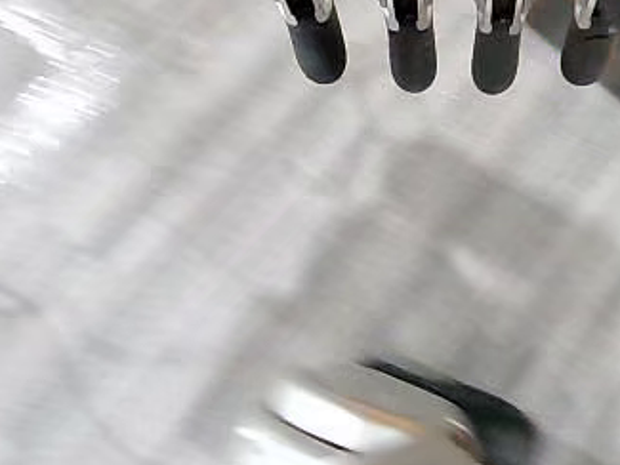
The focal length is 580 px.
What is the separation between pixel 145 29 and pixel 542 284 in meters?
0.49

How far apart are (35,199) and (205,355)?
0.741 feet

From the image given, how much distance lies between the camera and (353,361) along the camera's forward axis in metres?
0.56

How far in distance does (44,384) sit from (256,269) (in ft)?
0.68

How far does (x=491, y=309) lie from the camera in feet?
1.79

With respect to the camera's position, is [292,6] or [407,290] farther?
[407,290]

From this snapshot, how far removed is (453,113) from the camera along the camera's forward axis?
58.0 cm

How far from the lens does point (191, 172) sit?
61.2 cm

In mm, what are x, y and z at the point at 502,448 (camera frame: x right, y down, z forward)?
(176, 199, 523)

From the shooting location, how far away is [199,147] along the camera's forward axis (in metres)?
0.61

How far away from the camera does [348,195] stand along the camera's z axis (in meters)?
0.58

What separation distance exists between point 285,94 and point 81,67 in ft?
0.68

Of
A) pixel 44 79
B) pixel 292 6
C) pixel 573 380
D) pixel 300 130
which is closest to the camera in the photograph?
pixel 292 6

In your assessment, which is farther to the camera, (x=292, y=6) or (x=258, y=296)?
(x=258, y=296)

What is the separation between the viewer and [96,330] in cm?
60.3

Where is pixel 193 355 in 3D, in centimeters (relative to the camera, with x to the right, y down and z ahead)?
(-10.1, 11.2, 58.5)

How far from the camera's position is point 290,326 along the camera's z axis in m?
0.57

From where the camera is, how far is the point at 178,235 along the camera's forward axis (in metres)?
0.60

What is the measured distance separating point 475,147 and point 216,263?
11.02 inches

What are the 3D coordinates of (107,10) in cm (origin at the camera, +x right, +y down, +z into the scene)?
(-20.6, -23.5, 65.6)

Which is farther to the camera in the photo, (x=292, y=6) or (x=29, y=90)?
(x=29, y=90)

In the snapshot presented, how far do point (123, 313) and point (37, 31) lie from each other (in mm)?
309

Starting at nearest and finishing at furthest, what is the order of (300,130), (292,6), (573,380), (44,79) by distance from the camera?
(292,6) < (573,380) < (300,130) < (44,79)
